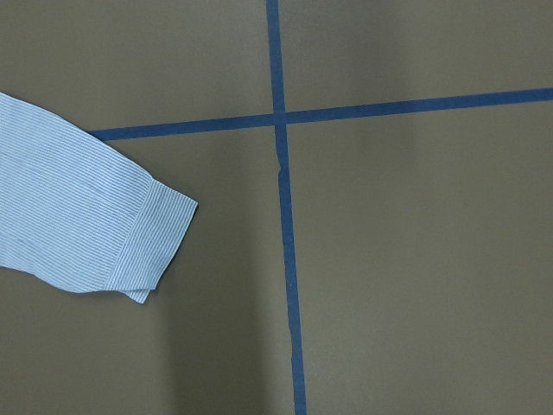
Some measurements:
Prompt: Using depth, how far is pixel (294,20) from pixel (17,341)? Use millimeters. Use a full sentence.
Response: The real-world distance between pixel (294,20) and pixel (17,341) is approximately 374 mm.

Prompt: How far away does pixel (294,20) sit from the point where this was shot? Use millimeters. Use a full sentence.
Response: The camera is separated from pixel (294,20) by 332 mm.

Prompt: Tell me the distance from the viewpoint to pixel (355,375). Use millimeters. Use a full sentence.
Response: Looking through the camera, pixel (355,375) is about 336 mm away.

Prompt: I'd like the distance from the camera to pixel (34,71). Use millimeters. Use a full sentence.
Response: From the look of it, pixel (34,71) is 352 mm from the camera.

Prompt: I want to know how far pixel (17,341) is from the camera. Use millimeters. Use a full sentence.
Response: Looking through the camera, pixel (17,341) is about 360 mm away.

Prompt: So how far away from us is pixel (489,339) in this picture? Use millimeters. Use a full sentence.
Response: The depth of pixel (489,339) is 327 mm.

